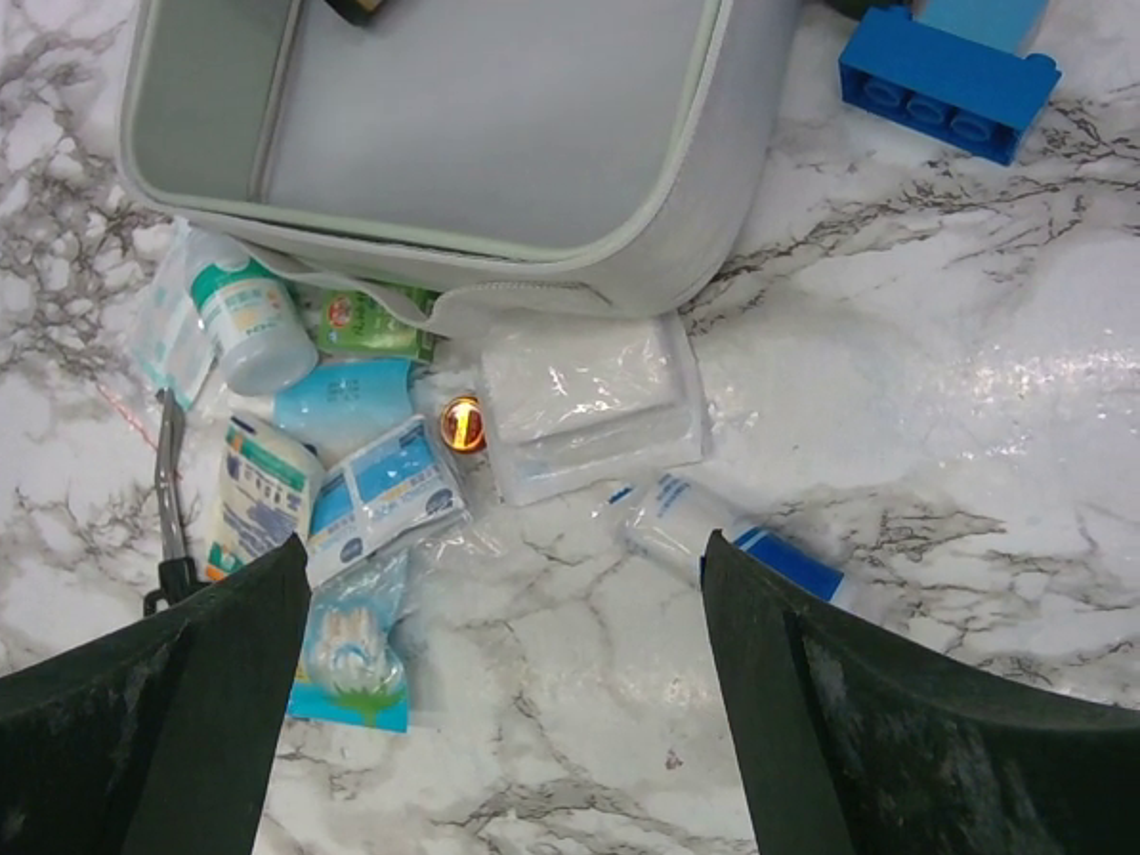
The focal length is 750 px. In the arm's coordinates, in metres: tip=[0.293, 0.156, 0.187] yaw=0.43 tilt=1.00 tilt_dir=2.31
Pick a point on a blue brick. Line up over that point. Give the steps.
Blue brick: pixel (921, 77)
Where the gripper would land: (686, 532)
Offset right in the image ≈ 0.084 m
Offset up in the image ≈ 0.147 m
Image right, in the arm's axes = (cos(yaw), sin(yaw)) = (cos(0.43), sin(0.43)) = (0.909, 0.417)
Image up, in the arm's axes = (-sin(yaw), cos(yaw)) = (-0.417, 0.909)
Move = offset right · image right + offset up · image up = 0.084 · (0.909, 0.417) + 0.147 · (-0.417, 0.909) = (0.015, 0.169) m
Goal = tip + move = (0.293, 0.156) + (0.015, 0.169) = (0.308, 0.325) m
Length of the move = √(0.015² + 0.169²) = 0.170 m
Already lined up (within 0.02 m)? 0.170 ≥ 0.02, so no
